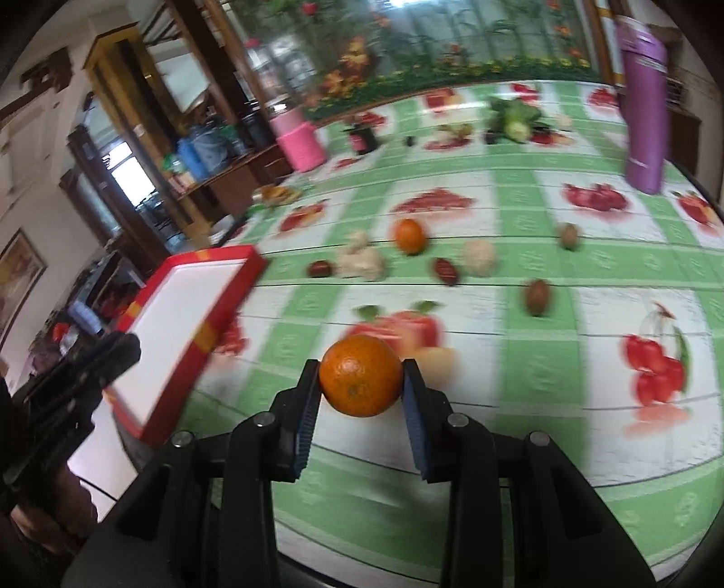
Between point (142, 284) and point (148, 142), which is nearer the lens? point (148, 142)
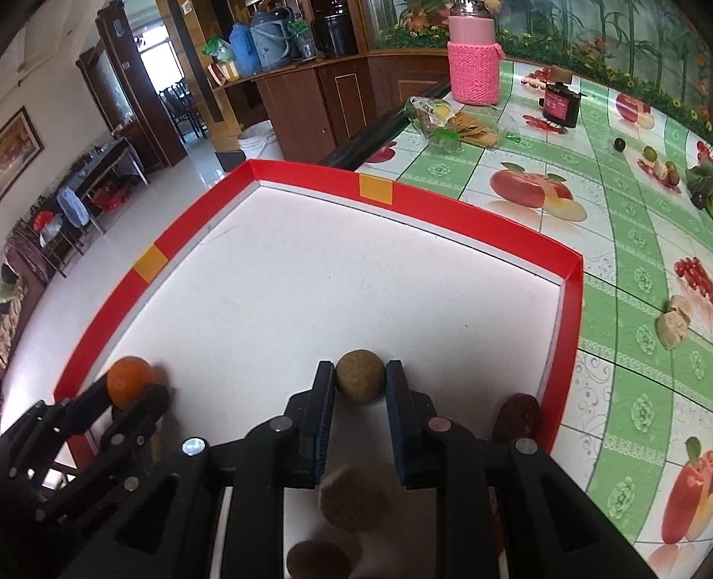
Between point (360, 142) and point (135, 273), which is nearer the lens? point (135, 273)
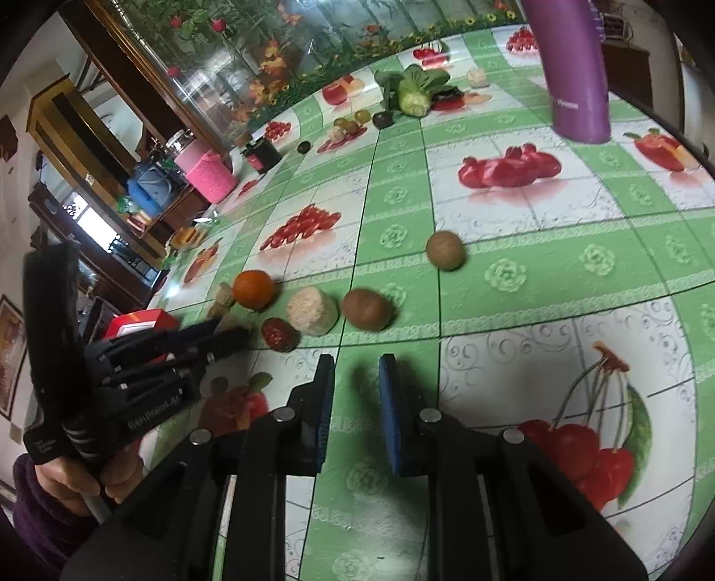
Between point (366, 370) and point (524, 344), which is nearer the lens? point (524, 344)
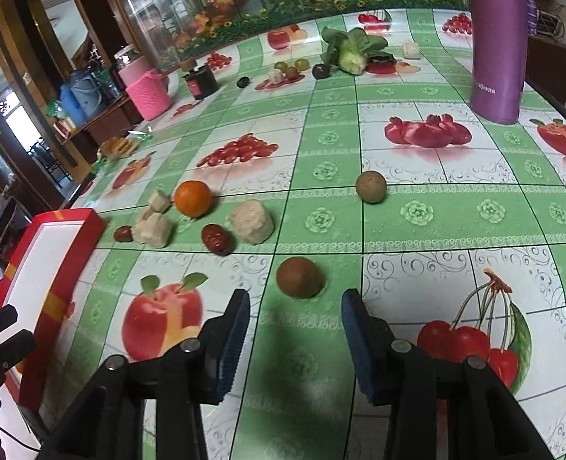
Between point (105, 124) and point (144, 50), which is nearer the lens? point (144, 50)
